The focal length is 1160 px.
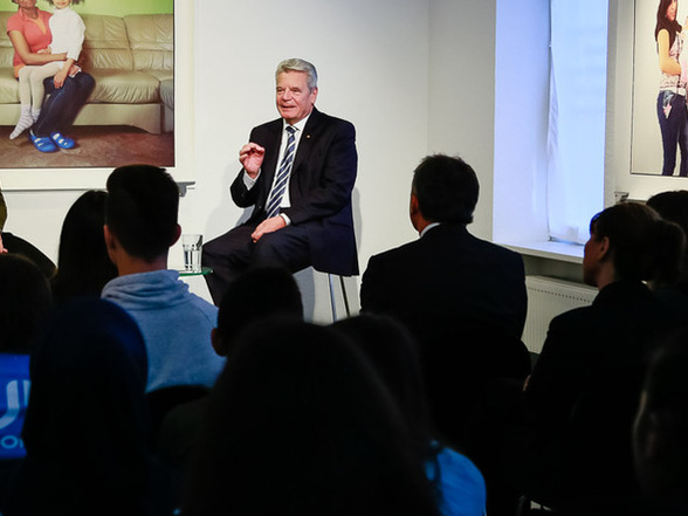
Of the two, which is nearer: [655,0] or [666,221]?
[666,221]

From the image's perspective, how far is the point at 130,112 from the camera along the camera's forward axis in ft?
24.4

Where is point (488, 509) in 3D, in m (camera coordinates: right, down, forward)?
(0.46, 0.81, 3.79)

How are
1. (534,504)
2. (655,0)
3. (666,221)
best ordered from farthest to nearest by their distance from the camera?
(655,0) > (534,504) > (666,221)

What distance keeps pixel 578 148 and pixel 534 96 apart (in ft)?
1.58

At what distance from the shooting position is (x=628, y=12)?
20.9 ft

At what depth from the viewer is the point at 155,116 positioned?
295 inches

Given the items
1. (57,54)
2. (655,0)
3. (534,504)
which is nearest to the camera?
(534,504)

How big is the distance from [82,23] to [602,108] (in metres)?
3.32

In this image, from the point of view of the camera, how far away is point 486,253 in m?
3.93

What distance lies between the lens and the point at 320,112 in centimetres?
689

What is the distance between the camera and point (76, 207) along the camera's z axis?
3571 mm

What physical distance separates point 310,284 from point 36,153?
80.5 inches

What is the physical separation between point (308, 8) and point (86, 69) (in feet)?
5.19

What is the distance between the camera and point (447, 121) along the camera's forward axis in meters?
8.03

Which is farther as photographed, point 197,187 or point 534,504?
point 197,187

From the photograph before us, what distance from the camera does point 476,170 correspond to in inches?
305

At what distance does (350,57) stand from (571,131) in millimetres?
1592

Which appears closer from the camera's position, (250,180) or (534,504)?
(534,504)

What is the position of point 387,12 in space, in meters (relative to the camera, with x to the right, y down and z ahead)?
(0.31, -1.71, 8.07)

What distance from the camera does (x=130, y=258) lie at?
10.7 ft

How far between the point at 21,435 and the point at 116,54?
223 inches

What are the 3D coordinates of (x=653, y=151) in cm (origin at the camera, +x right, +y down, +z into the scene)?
(163, -56, 622)
